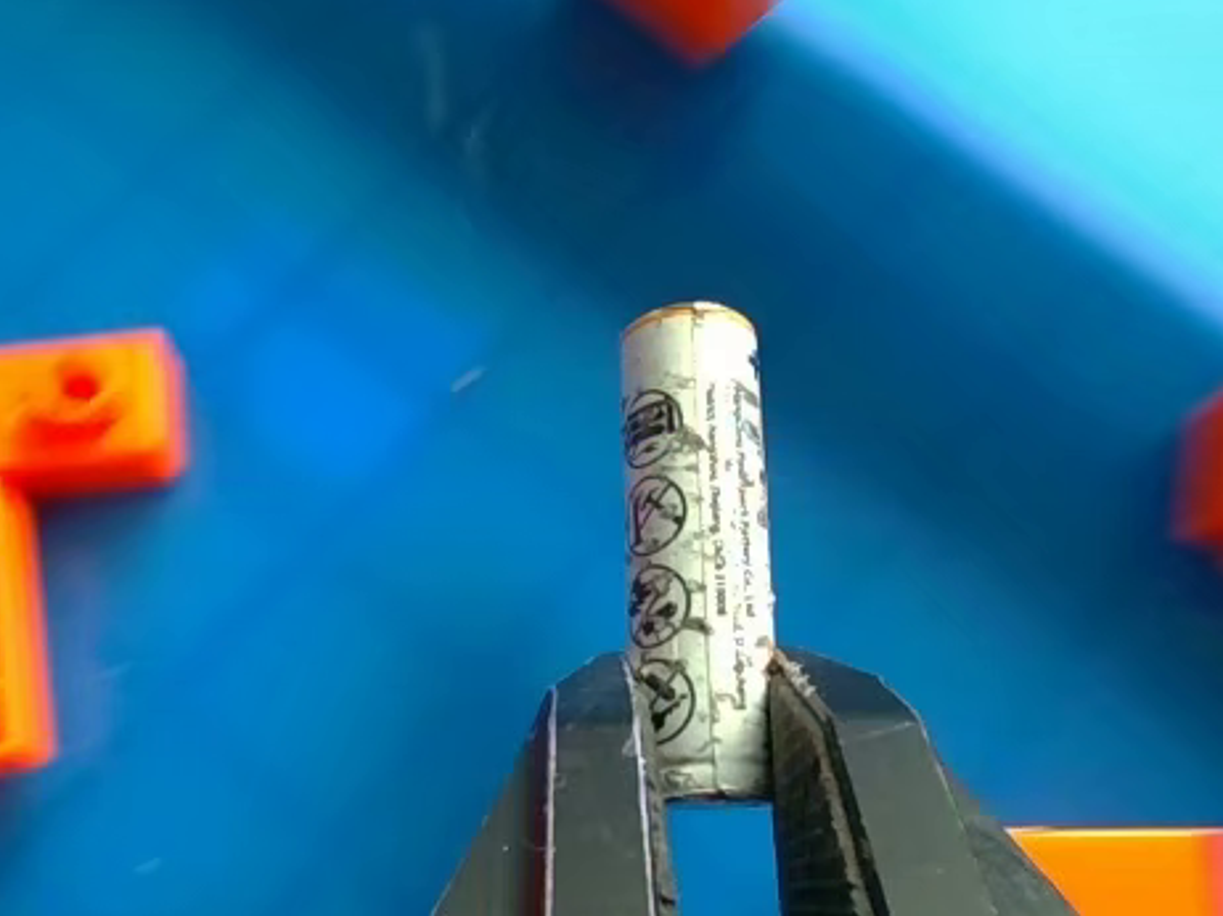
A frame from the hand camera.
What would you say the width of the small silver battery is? It measures about 14 millimetres.
